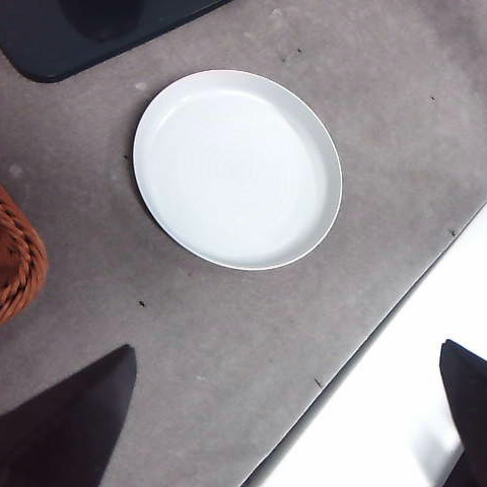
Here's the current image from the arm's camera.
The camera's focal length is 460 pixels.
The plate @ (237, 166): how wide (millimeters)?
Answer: about 188 mm
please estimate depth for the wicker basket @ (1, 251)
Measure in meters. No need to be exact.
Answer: about 0.29 m
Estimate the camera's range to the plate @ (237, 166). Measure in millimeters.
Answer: about 415 mm
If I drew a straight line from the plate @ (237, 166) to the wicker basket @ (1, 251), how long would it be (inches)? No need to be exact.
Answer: about 8 in
